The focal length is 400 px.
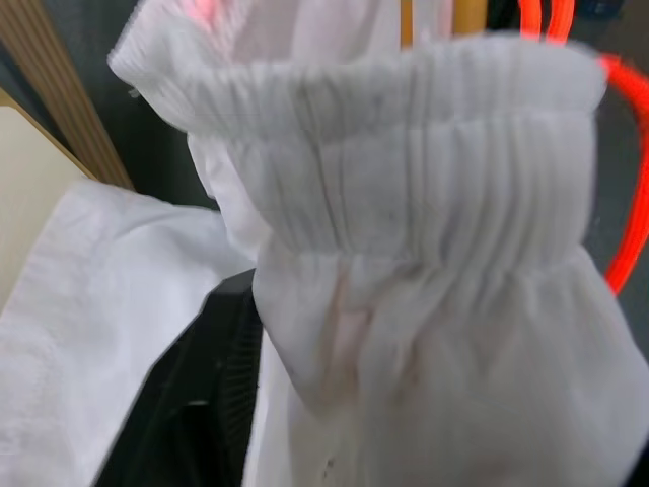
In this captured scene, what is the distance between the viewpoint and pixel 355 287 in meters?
0.07

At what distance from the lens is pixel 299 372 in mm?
74

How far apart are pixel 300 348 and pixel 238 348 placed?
0.01 metres

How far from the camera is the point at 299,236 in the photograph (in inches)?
2.84

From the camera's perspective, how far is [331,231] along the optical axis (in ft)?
0.23

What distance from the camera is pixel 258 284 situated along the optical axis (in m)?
0.07

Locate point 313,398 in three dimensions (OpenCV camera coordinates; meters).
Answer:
(-0.001, 0.029, 0.076)

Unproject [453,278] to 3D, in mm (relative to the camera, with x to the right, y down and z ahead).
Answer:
(22, 6, 66)

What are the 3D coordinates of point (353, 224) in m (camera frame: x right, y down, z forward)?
(0.006, -0.003, 0.068)

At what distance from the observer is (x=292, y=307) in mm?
71

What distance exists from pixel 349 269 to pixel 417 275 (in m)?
0.01

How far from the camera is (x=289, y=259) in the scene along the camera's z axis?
0.07 m

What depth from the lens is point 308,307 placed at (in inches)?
2.77

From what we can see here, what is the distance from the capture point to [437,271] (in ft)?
0.22
